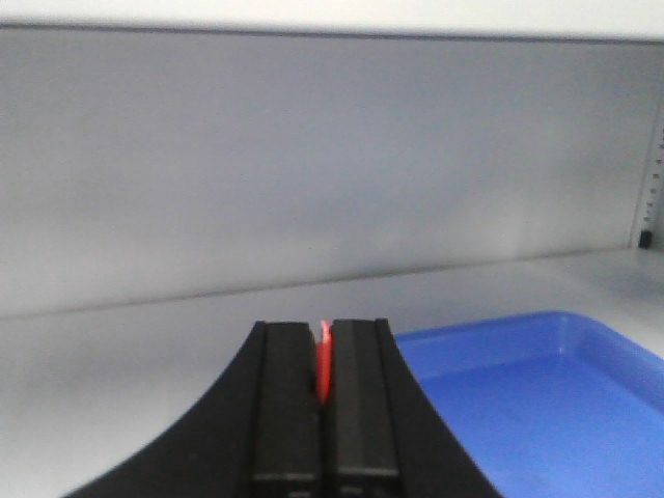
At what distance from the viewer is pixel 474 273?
63.1 cm

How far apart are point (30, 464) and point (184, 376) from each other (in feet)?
0.403

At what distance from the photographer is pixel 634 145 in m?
0.674

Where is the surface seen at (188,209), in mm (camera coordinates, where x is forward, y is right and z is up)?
(531, -137, 18)

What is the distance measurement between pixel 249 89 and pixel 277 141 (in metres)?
0.060

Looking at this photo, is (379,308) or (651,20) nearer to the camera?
(651,20)

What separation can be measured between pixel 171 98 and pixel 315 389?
45.3 cm

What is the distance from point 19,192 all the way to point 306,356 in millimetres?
471

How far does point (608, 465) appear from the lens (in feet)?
1.100

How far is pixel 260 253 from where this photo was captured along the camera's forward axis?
57.0 cm

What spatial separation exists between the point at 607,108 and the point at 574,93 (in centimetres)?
5.7

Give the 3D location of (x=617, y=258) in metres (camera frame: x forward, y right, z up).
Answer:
(0.682, 0.394, -0.043)

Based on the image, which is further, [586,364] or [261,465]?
[586,364]

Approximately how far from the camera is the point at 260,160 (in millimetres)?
538

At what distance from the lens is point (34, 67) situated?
452mm

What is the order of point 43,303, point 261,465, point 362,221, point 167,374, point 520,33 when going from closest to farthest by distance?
point 261,465, point 520,33, point 167,374, point 43,303, point 362,221

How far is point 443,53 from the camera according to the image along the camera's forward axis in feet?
1.840

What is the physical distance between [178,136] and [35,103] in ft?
0.412

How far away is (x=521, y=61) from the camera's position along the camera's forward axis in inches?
23.26

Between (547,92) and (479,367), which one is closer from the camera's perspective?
(479,367)

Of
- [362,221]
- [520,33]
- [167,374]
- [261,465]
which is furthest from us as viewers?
[362,221]

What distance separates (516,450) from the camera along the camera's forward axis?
346 millimetres

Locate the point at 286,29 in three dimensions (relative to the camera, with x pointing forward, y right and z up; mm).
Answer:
(171, -11, 66)
